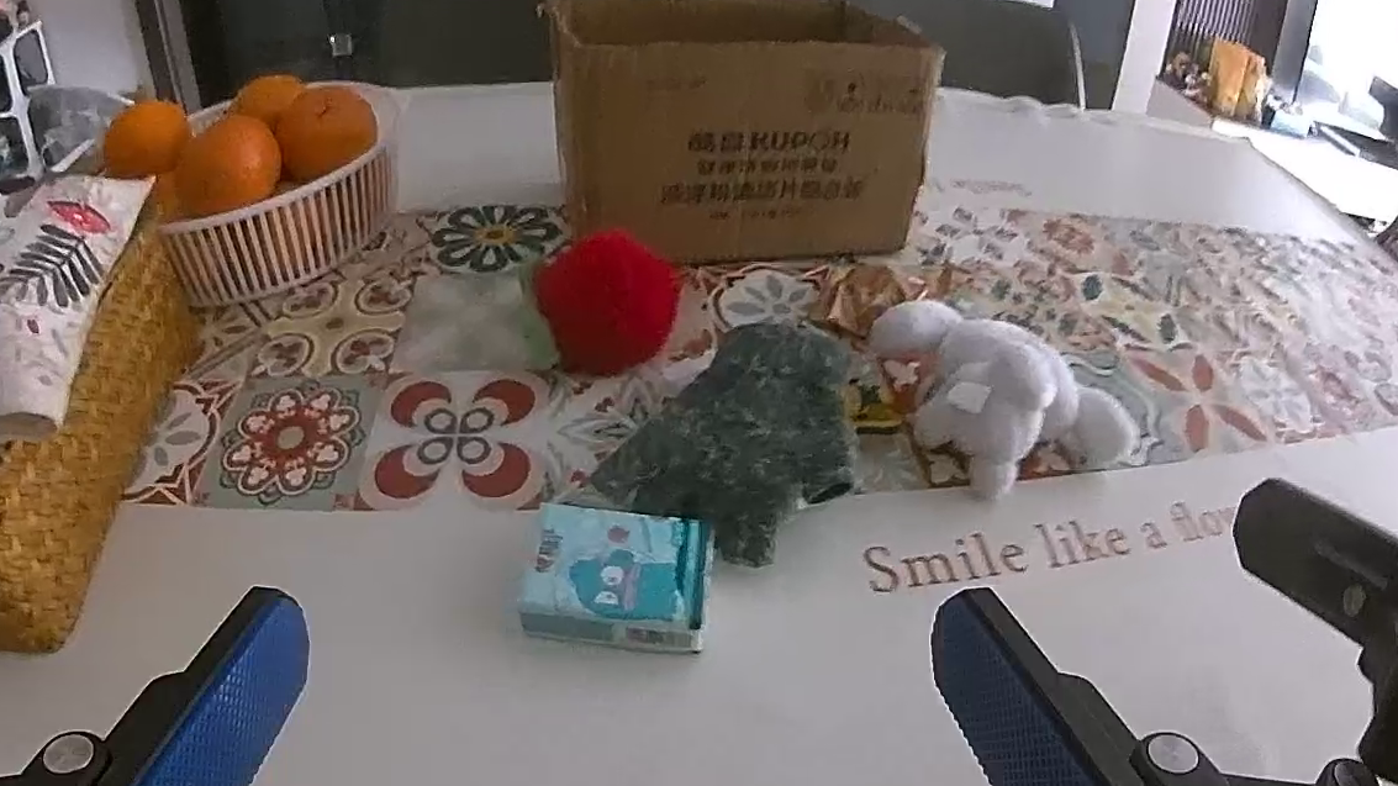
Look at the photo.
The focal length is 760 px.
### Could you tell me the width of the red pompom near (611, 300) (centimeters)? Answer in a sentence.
From the image, the width of the red pompom near (611, 300) is estimated at 7.6 cm.

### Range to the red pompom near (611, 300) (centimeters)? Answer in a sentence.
The red pompom near (611, 300) lies at roughly 38.7 cm from the camera.

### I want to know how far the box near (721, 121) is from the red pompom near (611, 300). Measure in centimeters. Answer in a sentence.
Measured point to point, the box near (721, 121) and the red pompom near (611, 300) are 13.4 cm apart.

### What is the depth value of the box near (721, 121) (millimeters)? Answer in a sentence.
The estimated depth of the box near (721, 121) from the camera is 426 mm.

